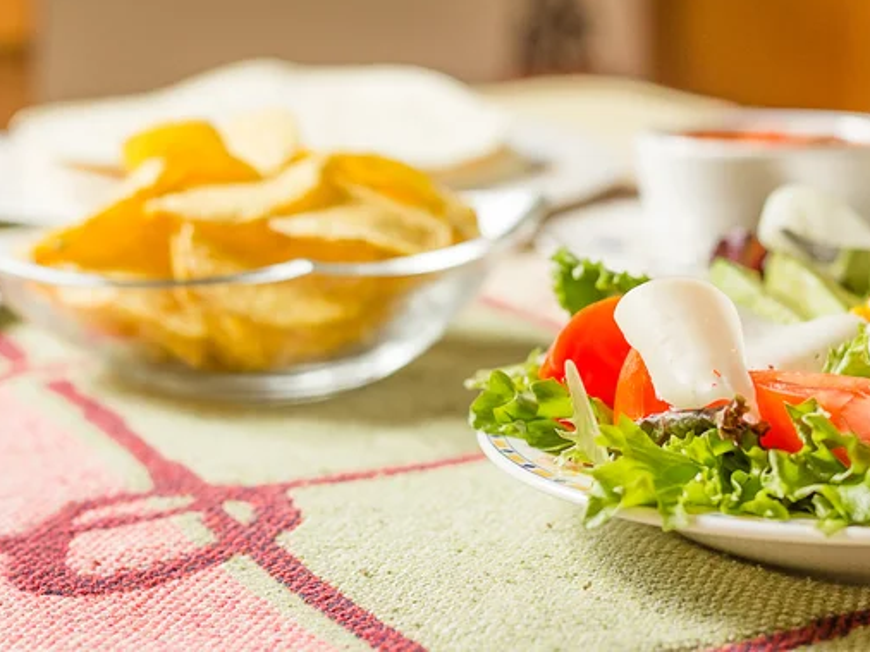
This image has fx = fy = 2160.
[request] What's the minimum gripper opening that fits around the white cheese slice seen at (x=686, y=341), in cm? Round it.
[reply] The span of the white cheese slice seen at (x=686, y=341) from edge to edge is 3 centimeters.
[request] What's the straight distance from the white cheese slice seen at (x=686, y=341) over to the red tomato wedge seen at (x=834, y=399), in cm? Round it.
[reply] The direct distance between the white cheese slice seen at (x=686, y=341) and the red tomato wedge seen at (x=834, y=399) works out to 4 centimeters.
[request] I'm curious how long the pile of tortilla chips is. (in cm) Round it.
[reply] Measured end to end, the pile of tortilla chips is approximately 14 centimeters.
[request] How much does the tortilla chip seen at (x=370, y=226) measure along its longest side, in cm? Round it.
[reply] Judging from the image, the tortilla chip seen at (x=370, y=226) is about 6 centimeters long.
